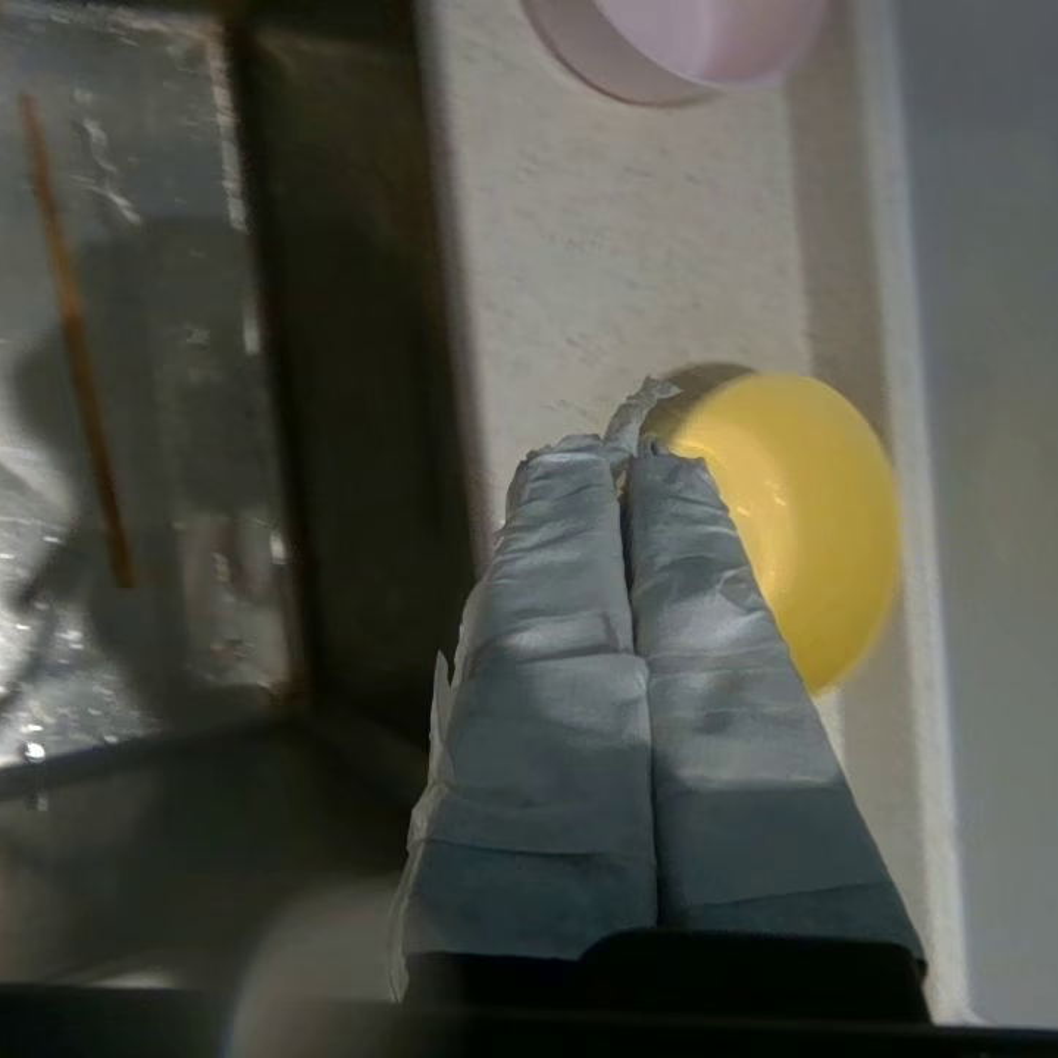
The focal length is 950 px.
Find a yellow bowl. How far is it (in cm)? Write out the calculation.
Position in the image: (817, 515)
Opposite edges: (709, 365), (884, 623)
Size in pixels = sqrt((884 - 709)^2 + (623 - 365)^2) = 312 px
Real size ≈ 12.0 cm
Depth = focal length * real size / size in pixels = 950 * 12.0 / 312 = 36.5 cm
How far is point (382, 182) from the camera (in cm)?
36.5
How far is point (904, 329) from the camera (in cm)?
37.0
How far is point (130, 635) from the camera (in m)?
0.463
